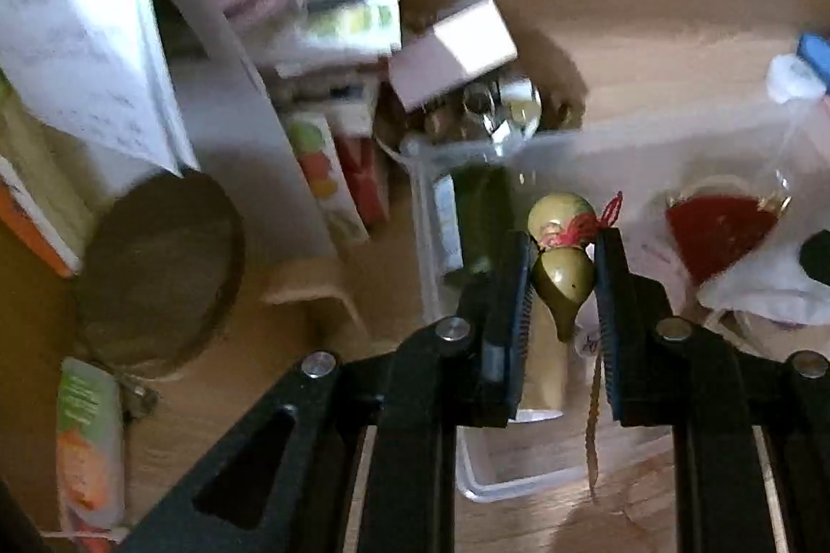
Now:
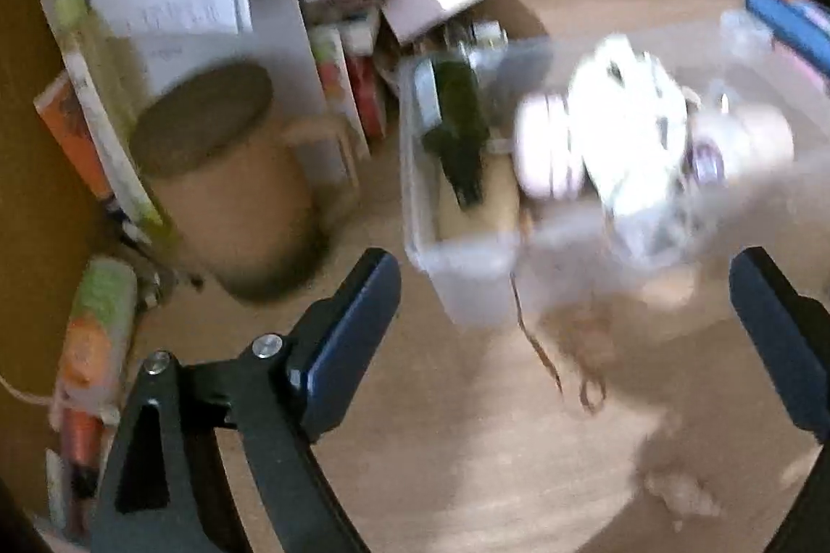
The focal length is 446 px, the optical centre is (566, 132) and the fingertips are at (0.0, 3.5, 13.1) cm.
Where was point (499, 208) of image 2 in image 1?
[544, 362]
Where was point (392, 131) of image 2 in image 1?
[399, 214]
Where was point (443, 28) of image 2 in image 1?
[463, 90]
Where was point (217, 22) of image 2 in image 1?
[145, 147]
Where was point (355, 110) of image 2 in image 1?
[351, 201]
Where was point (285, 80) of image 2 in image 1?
[257, 179]
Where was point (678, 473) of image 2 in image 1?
out of view
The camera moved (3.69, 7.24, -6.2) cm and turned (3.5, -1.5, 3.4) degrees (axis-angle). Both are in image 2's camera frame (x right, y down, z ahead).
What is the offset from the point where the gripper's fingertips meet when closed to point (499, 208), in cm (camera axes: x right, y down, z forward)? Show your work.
Match in image 1: (544, 362)
Lens distortion: too large to triangulate
Estimated depth: about 23.9 cm
Right of the camera = (x - centre x) * depth / focal length = (499 - 566) * 23.9 / 446 = -3.6 cm
Down from the camera = (y - centre y) * depth / focal length = (208 - 132) * 23.9 / 446 = 4.1 cm
Offset = (right, down, depth) - fingertips = (-3.6, 4.1, 23.9) - (0.0, 3.5, 13.1) = (-3.6, 0.6, 10.8) cm
Between the fingers? no
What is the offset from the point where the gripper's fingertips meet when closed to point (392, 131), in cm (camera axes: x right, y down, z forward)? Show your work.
Match in image 1: (399, 214)
Lens distortion: small
Corrected for the turn = (399, 214) rotated by (-3.5, 1.5, -3.4) degrees = (416, 251)
Disparity in y = 251 - 131 = 120 px
Pixels from centre = 251 - 132 = 119 px
Depth = (focal length * move down - pixels from centre * move ahead) / disparity = (446 * 7.24 - 119 * (-6.2)) / 120 = (3229.04 - (-737.8)) / 120 = 3966.84 / 120 = 33.1 cm
Right of the camera: about -13.6 cm
Down from the camera: about -0.1 cm
Offset = (right, down, depth) - fingertips = (-13.6, -0.1, 33.1) - (0.0, 3.5, 13.1) = (-13.6, -3.6, 20.0) cm
Between the fingers? no
